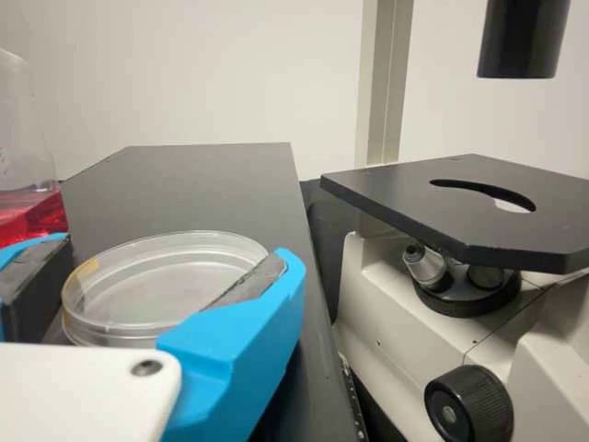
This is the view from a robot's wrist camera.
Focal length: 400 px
> I need to know which of the surface at 183,180 and the surface at 463,49 is farther from the camera.
the surface at 463,49
> Estimate the distance between the camera and the surface at 87,117. Use inches.
37.4 in
> How far does the surface at 472,37 lie from the point of view of this shot (inches)?
35.4 in
> I want the one farther from the camera, the surface at 364,140 or the surface at 214,63.
the surface at 214,63
> Tell me the distance from the viewpoint to the surface at 518,225. Use inches.
9.1 in
